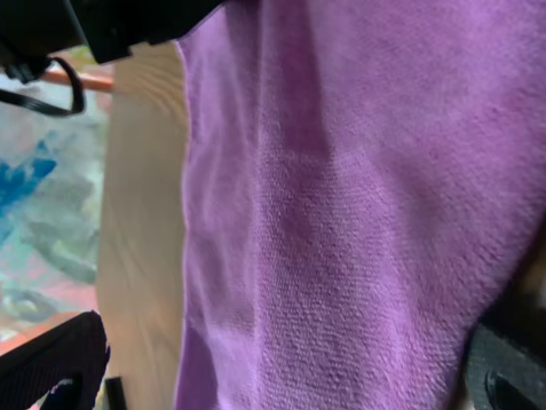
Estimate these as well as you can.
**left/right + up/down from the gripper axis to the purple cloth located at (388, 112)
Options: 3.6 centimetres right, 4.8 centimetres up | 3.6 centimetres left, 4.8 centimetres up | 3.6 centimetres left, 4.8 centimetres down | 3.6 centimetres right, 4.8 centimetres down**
3.6 centimetres right, 4.8 centimetres up

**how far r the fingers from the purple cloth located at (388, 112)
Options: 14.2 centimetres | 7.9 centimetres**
7.9 centimetres

